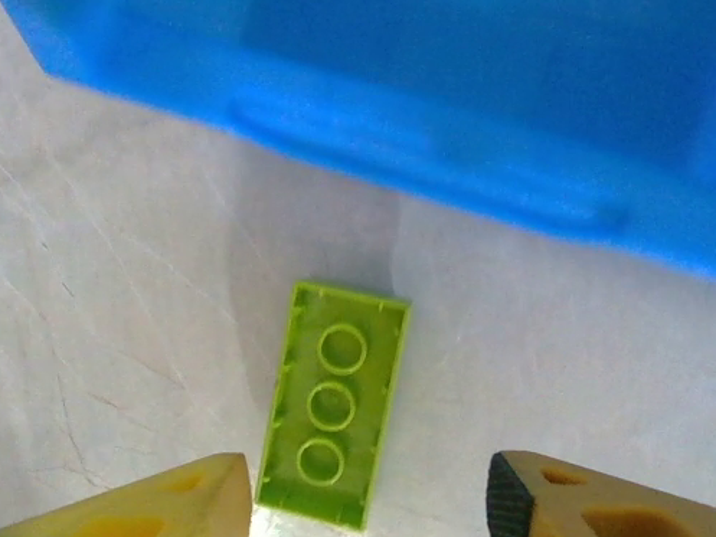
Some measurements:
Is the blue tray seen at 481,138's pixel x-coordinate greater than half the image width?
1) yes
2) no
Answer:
1)
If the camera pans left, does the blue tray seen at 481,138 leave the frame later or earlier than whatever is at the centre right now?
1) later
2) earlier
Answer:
2)
